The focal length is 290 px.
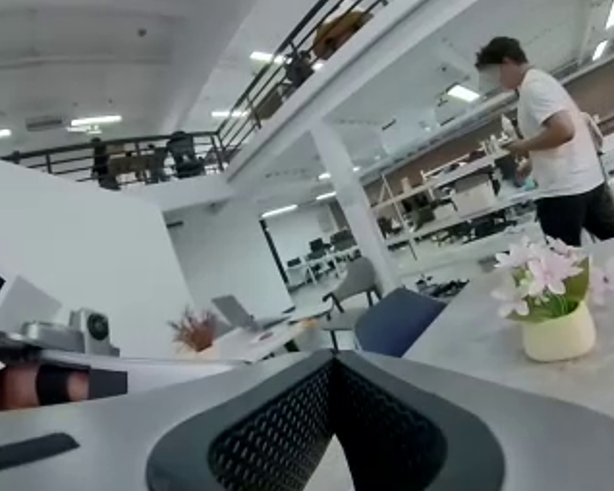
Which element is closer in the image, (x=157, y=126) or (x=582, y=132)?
(x=582, y=132)

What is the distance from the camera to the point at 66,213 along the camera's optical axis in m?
2.329

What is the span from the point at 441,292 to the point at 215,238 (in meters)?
4.349

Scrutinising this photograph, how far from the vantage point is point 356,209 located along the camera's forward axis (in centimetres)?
328.5

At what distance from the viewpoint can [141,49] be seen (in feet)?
16.239

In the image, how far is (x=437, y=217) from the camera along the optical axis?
2.871m

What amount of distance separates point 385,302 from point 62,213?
9.554 ft

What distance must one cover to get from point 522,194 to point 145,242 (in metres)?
3.536

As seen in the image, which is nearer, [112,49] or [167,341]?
[167,341]

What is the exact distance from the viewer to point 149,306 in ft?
8.629

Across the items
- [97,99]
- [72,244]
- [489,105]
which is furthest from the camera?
[97,99]

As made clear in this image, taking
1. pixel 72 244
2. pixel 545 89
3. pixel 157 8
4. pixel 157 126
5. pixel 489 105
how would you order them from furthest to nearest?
pixel 157 126 > pixel 157 8 > pixel 72 244 > pixel 489 105 > pixel 545 89

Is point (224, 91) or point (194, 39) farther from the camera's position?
point (224, 91)

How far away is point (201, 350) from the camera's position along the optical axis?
1280 millimetres

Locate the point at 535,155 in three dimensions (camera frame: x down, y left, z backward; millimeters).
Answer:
(-421, -1120, -1137)

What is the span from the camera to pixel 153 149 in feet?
15.580

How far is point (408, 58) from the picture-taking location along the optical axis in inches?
99.98

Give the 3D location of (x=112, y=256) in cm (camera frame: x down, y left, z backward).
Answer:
(13.2, 183.4, -253.8)

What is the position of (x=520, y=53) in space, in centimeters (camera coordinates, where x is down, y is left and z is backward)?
(-93.8, -105.0, -103.4)

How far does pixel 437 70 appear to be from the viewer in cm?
329.0

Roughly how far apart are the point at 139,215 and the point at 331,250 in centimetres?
411.0

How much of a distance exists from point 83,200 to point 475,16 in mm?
4168

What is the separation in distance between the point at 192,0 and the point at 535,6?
5.615m
